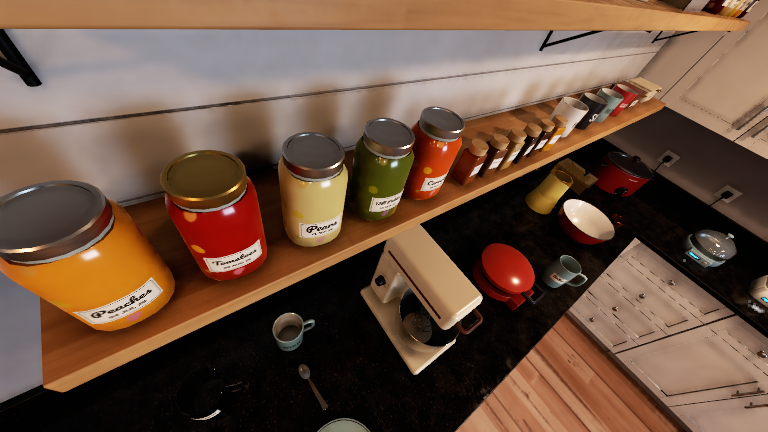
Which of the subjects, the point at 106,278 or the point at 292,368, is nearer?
the point at 106,278

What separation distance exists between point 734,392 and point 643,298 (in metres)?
0.599

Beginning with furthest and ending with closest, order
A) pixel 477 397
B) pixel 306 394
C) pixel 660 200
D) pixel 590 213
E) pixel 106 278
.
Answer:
1. pixel 660 200
2. pixel 590 213
3. pixel 477 397
4. pixel 306 394
5. pixel 106 278

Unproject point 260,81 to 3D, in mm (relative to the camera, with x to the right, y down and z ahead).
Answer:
(-191, -208, 432)

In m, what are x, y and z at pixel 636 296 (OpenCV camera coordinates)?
(1.594, 0.508, 1.761)

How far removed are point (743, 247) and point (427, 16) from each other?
266.8cm

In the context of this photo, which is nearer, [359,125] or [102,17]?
[102,17]

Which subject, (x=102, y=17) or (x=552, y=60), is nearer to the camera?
(x=102, y=17)

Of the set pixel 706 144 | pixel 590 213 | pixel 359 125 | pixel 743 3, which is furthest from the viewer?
pixel 706 144

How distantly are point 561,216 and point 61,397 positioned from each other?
1889 mm

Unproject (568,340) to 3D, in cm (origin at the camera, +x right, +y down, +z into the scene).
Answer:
(139.3, 94.0, 210.6)

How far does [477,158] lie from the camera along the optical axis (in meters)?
0.599

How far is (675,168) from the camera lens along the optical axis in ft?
6.120

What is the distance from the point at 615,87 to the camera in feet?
3.673

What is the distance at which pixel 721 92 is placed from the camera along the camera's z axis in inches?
55.70

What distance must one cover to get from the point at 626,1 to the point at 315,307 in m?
1.076

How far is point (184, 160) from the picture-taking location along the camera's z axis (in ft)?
1.036

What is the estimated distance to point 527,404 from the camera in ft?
5.774

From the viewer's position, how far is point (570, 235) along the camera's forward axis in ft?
4.577

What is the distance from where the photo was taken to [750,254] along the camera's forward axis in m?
1.714

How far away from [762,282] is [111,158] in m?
2.630

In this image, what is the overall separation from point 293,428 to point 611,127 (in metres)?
1.492

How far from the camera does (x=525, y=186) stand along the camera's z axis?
1681mm
